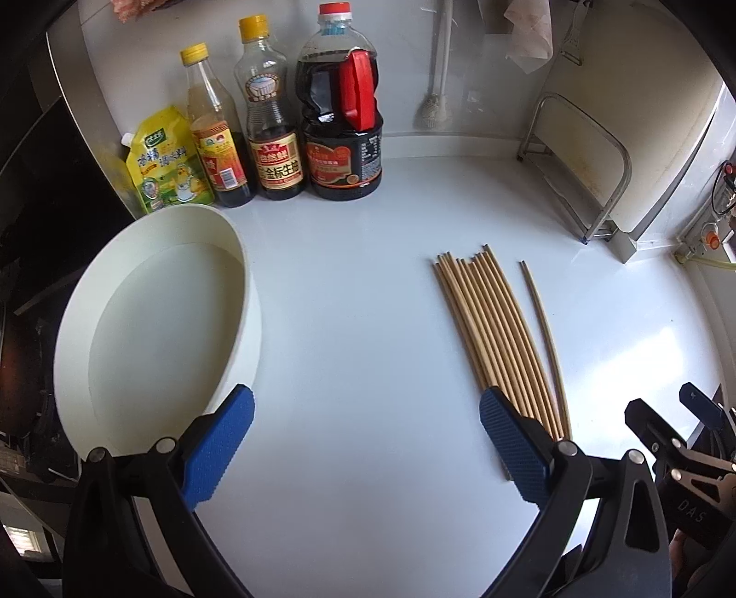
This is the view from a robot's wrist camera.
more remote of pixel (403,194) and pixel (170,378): Pixel (403,194).
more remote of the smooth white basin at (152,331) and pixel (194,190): Pixel (194,190).
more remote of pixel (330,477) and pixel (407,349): Pixel (407,349).
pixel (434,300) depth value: 28.5 cm.
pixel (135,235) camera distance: 25.7 cm.
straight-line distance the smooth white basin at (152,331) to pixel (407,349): 27.3 cm.
